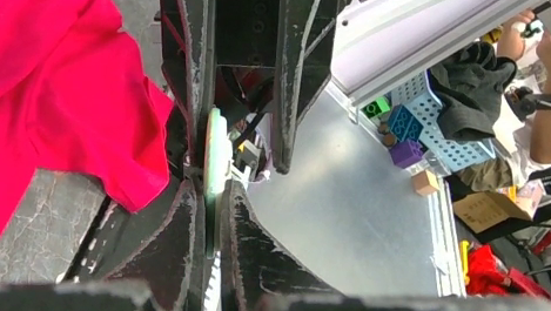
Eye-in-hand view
What's farther from the viewpoint: the surface at (330,222) or the brooch @ (215,154)?
the surface at (330,222)

what is distance of the surface at (168,159) to the camera
Measure in inches.
roughly 18.8 inches

Compute the depth of the surface at (290,113) in camera coordinates. Measure in inches.
roughly 6.2 inches

What distance separates the surface at (401,269) from the camera? Measure in inches.
roughly 29.0 inches

Quick one: the surface at (515,45) or the surface at (136,174), which is farther out from the camera?
the surface at (515,45)

